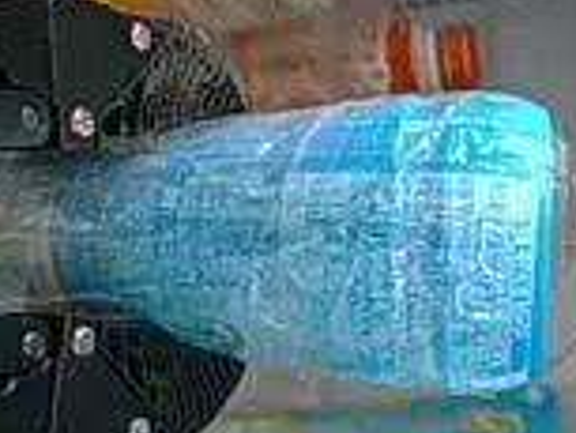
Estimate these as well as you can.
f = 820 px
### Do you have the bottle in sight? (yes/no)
Yes.

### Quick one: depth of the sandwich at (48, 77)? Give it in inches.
No sandwich visible.

